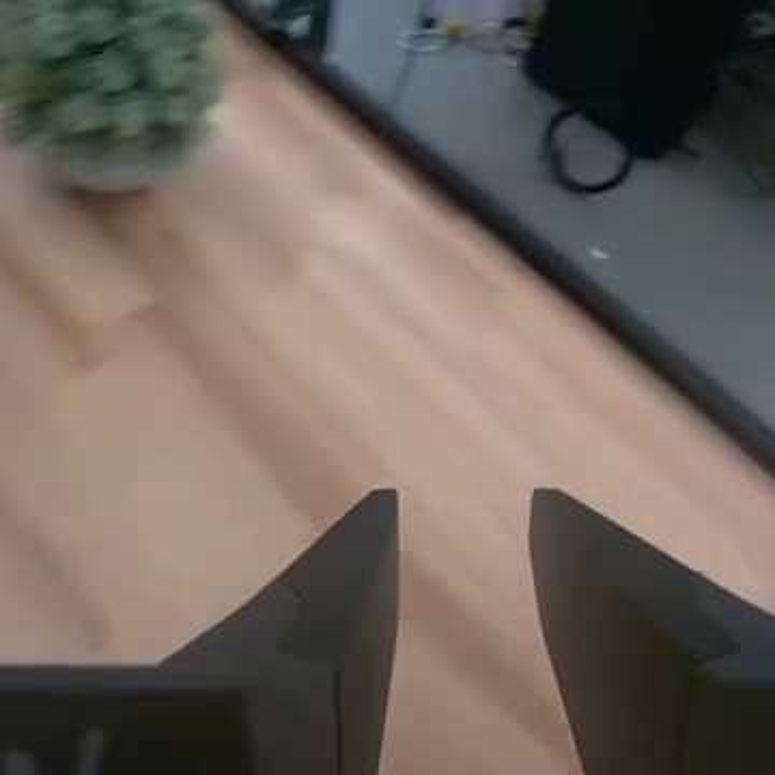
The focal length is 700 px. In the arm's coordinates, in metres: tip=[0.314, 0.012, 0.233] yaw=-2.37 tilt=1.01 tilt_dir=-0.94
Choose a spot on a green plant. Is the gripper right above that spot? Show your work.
Green plant: at (100, 72)
Going straight down, the gripper lands at: (303, 761)
Error right in the picture ≈ -0.154 m
Error up in the picture ≈ 0.314 m
Picture right, in the arm's axes = (cos(yaw), sin(yaw)) = (cos(-2.37), sin(-2.37)) = (-0.717, -0.697)
Picture up, in the arm's axes = (-sin(yaw), cos(yaw)) = (0.697, -0.717)
Move = error right · picture right + error up · picture up = -0.154 · (-0.717, -0.697) + 0.314 · (0.697, -0.717) = (0.329, -0.118) m
Target = tip + move = (0.314, 0.012) + (0.329, -0.118) = (0.643, -0.106) m
Distance to move = √(0.329² + (-0.118)²) = 0.350 m
Lined up (within 0.02 m)? 0.350 ≥ 0.02, so no
